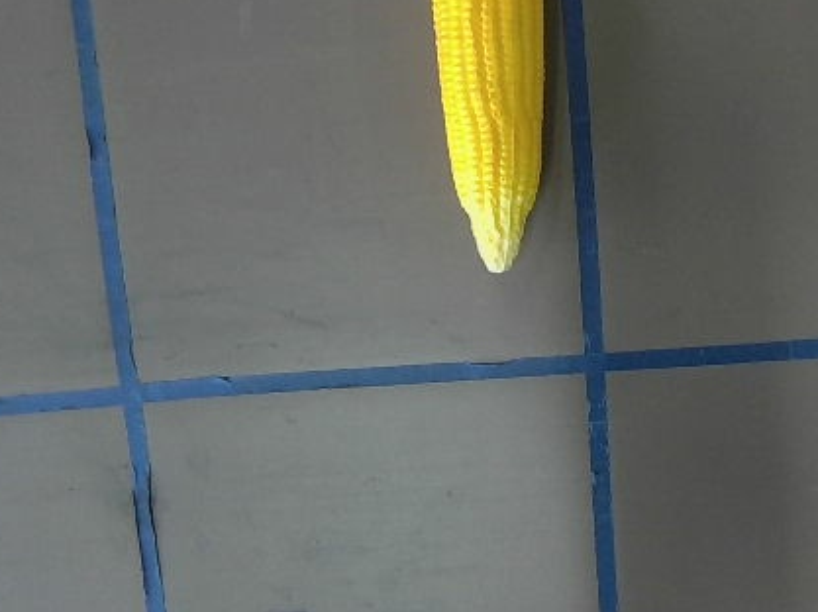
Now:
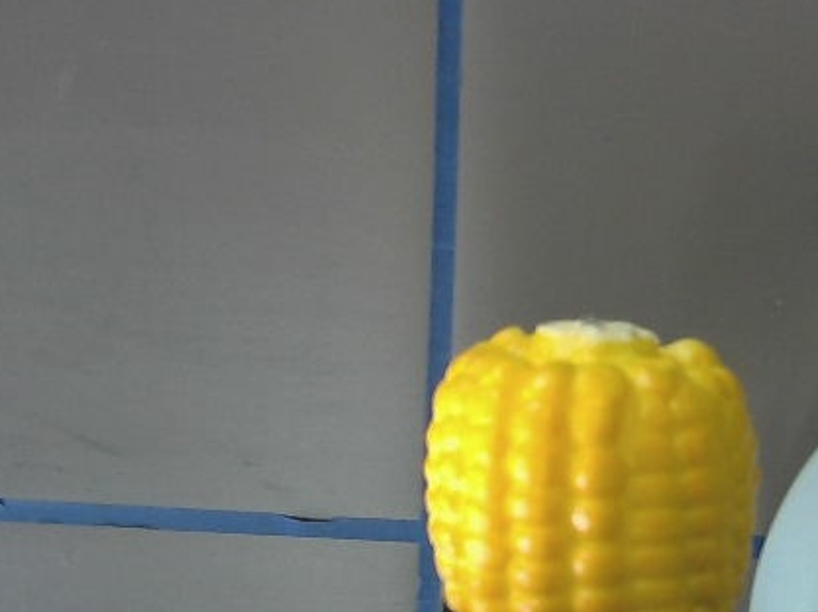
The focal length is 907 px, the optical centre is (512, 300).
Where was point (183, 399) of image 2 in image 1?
[373, 274]
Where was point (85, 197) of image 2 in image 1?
[273, 111]
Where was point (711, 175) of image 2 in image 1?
[801, 32]
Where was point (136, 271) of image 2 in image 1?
[323, 170]
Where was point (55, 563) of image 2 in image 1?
[278, 427]
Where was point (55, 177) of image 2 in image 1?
[246, 97]
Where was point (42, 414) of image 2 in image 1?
[254, 301]
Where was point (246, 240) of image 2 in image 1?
[413, 132]
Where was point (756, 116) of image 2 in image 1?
out of view
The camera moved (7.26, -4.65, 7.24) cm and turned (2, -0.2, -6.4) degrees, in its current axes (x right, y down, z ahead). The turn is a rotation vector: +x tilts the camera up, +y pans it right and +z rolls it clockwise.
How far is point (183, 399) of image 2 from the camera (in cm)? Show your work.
Same point in image 1: (373, 274)
Lens distortion: small
Without the rotation = (373, 274) rotated by (-2, 0.2, 6.4) degrees = (378, 290)
Disparity in x = 378 - 183 = 195 px
Pixels from centre = 378 - 512 = -134 px
Depth = (focal length * move right - pixels from centre * move ahead) / disparity = (907 * 7.26 - (-134) * 7.24) / 195 = (6584.82 - (-970.16)) / 195 = 7554.98 / 195 = 38.7 cm
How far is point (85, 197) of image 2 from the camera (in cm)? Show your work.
Same point in image 1: (273, 111)
Lens distortion: small
Without the rotation = (273, 111) rotated by (-2, 0.2, 6.4) degrees = (299, 119)
Disparity in x = 299 - 85 = 214 px
Pixels from centre = 299 - 512 = -213 px
Depth = (focal length * move right - pixels from centre * move ahead) / disparity = (907 * 7.26 - (-213) * 7.24) / 214 = (6584.82 - (-1542.12)) / 214 = 8126.94 / 214 = 38.0 cm
